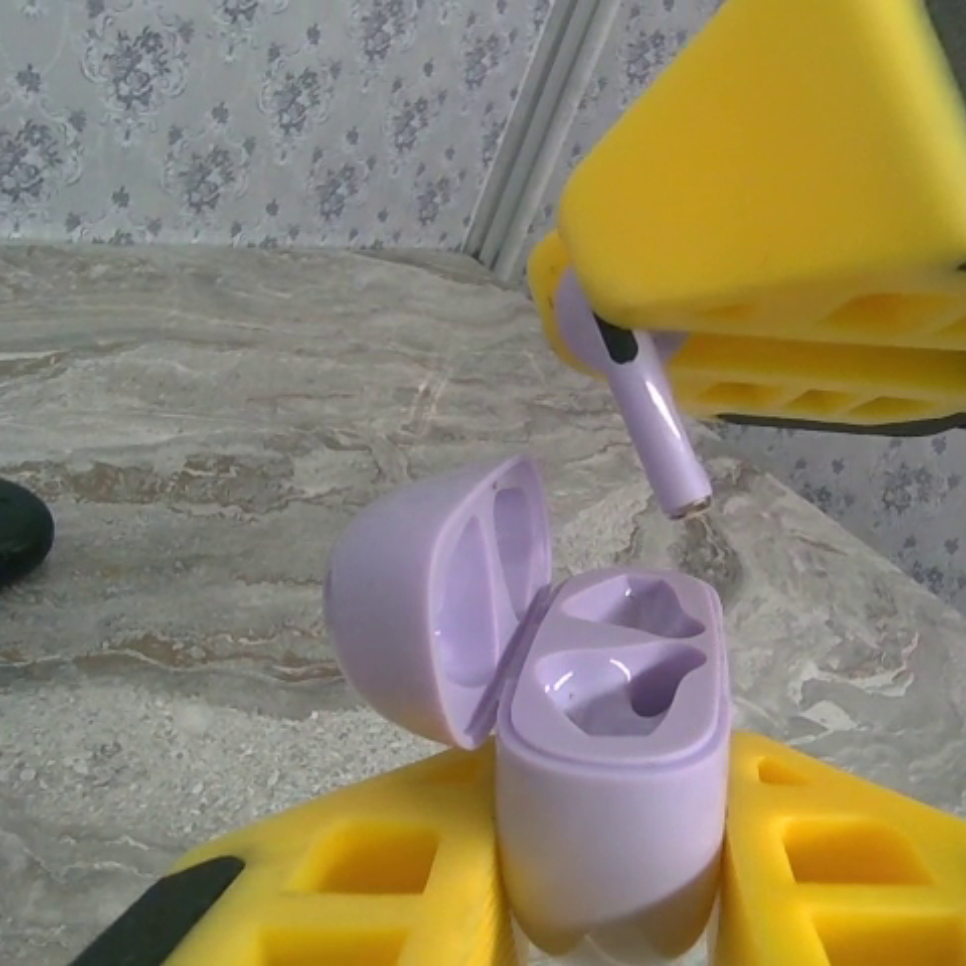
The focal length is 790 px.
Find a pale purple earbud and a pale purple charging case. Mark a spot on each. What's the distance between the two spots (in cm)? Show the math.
Pale purple earbud: pixel (612, 351), depth ≈ 8.2 cm
Pale purple charging case: pixel (598, 675), depth ≈ 7.7 cm
Gap across the image ≈ 3.2 cm
Depth gap = 8.2 - 7.7 = 0.5 cm
Straight-line distance = √(gap across the image² + depth gap²) = √(3.2² + 0.5²) = 3.2 cm
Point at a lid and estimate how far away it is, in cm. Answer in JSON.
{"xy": [441, 568], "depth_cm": 6.7}
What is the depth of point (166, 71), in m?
0.489
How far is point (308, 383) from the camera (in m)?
0.461
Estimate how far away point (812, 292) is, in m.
0.071
